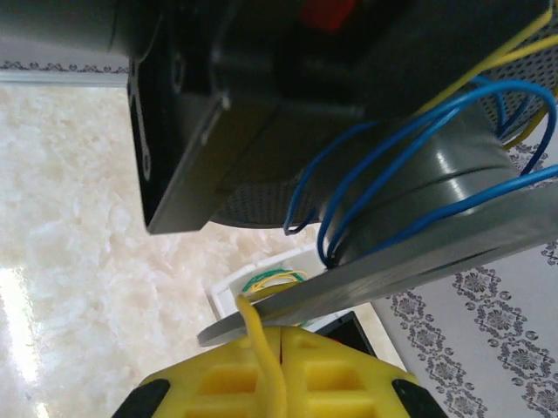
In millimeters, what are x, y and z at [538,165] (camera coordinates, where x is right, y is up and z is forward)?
(323, 58, 423)

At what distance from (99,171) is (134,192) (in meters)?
0.060

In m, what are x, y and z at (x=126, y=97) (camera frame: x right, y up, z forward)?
(-0.271, 0.205, 0.607)

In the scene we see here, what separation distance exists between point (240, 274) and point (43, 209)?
278 millimetres

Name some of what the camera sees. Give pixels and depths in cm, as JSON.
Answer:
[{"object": "white tray", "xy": [223, 304], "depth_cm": 47.9}]

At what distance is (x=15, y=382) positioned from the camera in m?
0.362

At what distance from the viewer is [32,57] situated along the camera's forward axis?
22.64 inches

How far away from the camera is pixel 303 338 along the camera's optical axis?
0.082m

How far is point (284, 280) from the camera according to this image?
0.577 m

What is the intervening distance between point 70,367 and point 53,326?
5.1 centimetres

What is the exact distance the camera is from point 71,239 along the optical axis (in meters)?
0.454

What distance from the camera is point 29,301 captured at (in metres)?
0.400

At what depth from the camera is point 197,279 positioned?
1.689ft

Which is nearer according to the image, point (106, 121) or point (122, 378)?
point (122, 378)

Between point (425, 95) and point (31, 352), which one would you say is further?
point (31, 352)

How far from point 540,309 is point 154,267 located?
1.749 feet

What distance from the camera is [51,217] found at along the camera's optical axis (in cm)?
45.5

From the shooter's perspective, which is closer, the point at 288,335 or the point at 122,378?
the point at 288,335
